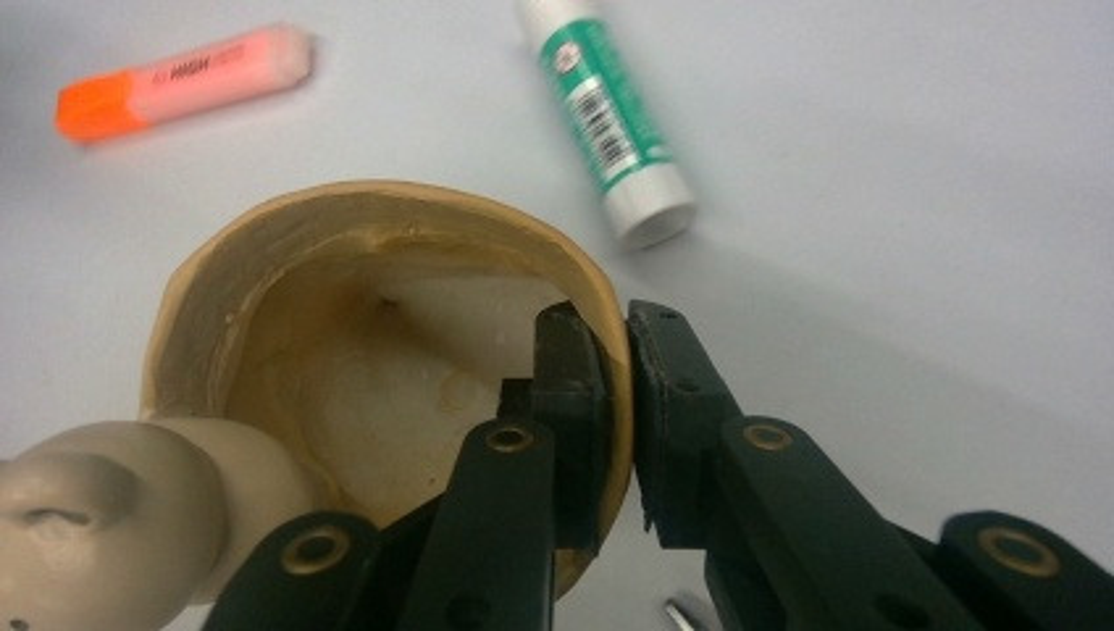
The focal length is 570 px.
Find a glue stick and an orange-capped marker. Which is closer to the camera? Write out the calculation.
Glue stick: pixel (647, 195), depth: about 15.8 cm
Orange-capped marker: pixel (253, 64), depth: about 22.6 cm
Compare the depths: 15.8 < 22.6
Closer to the camera: glue stick
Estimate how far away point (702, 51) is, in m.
0.190
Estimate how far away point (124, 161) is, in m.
0.256
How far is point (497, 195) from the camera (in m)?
0.199
